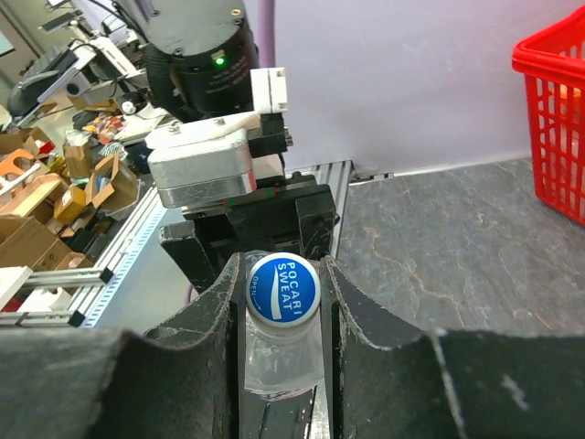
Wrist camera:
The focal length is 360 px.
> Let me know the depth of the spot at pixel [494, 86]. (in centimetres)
Roughly 60.9 cm
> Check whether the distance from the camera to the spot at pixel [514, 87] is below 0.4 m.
No
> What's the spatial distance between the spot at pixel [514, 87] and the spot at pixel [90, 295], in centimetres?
Roughly 90.9 cm
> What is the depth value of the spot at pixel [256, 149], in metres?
Roughly 0.154 m
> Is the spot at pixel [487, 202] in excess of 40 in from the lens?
No
